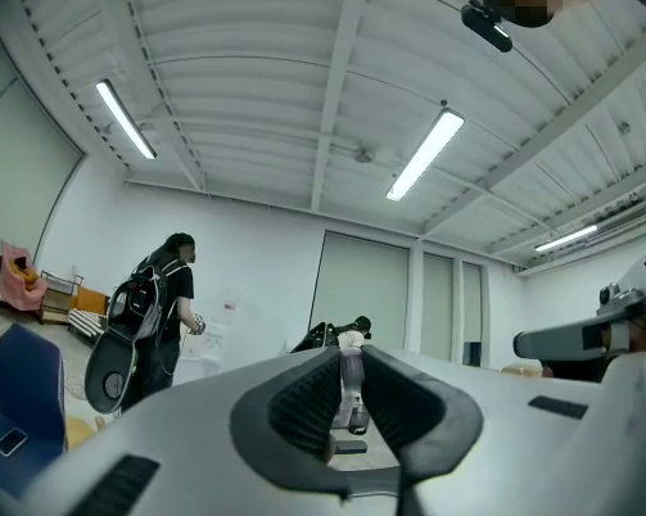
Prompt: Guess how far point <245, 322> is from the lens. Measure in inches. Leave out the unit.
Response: 98.7

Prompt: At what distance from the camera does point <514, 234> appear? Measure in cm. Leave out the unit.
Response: 253.3

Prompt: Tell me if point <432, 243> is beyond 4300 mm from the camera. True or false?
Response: False

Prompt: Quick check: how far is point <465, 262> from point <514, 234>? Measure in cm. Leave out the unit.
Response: 109.2

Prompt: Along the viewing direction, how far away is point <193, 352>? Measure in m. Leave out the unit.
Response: 2.280

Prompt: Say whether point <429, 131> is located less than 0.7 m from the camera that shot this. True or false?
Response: False

